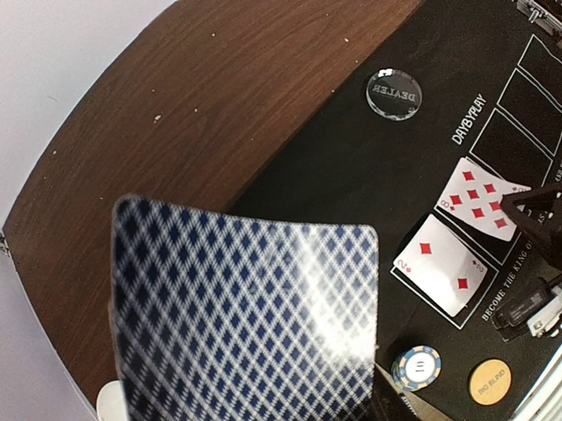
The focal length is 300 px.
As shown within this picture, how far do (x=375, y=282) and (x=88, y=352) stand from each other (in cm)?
40.7

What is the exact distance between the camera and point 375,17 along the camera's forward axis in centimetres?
30.6

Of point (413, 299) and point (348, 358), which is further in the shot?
point (413, 299)

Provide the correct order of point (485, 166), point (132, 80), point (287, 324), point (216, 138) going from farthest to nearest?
point (132, 80), point (216, 138), point (485, 166), point (287, 324)

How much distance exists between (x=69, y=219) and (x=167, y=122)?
19.9cm

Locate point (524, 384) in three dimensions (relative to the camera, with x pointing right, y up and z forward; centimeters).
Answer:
(24.9, -17.5, 20.9)

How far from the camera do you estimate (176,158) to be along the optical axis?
31.7cm

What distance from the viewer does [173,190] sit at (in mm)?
312

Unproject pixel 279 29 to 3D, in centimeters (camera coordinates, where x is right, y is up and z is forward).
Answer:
(-1.3, 24.3, 32.4)

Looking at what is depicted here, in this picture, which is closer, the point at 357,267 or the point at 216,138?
the point at 357,267

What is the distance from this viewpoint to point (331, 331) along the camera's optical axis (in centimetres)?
6.2

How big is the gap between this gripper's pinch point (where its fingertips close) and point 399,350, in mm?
198

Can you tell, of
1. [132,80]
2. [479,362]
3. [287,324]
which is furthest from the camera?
[132,80]

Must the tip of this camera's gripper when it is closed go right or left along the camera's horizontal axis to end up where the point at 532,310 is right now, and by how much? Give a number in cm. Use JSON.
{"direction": "right", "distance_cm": 17.6}

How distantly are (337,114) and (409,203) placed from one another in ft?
0.38

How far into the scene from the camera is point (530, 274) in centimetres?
23.3

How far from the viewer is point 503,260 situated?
24.2cm

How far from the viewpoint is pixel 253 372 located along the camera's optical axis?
0.05 meters

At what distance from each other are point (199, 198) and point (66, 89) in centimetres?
32.0

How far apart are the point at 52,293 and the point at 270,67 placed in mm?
433

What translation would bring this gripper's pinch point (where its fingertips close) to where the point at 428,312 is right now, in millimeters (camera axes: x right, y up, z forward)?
(130, -36, 154)

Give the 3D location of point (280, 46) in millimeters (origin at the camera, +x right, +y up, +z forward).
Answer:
(-11, 211, 319)

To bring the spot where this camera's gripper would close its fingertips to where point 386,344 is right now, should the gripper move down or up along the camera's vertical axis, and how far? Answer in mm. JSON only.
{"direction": "down", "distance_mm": 65}

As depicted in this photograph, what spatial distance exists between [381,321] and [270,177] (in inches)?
6.90

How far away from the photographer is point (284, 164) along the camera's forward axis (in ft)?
0.95

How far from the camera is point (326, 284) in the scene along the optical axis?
6.2cm
